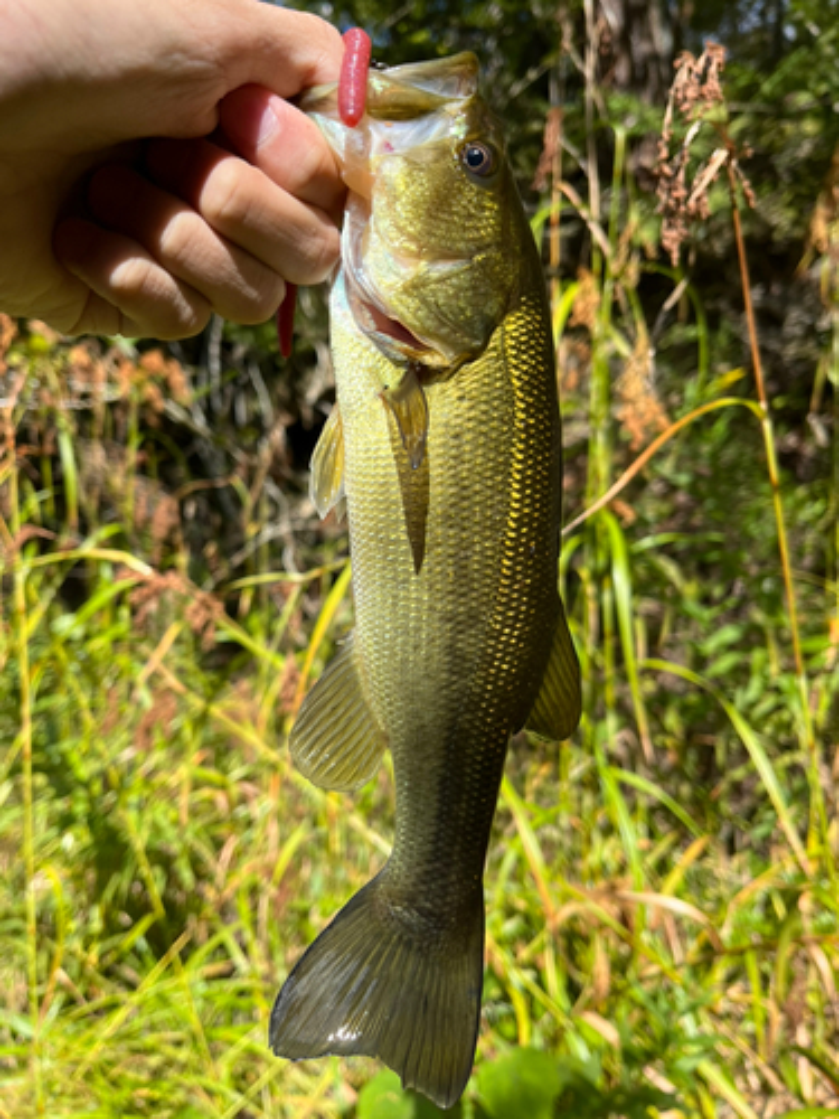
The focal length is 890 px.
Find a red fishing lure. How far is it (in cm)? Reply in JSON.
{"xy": [350, 117], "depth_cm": 26.3}
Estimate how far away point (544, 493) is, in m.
0.274
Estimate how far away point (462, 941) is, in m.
0.285
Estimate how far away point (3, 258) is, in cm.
33.5
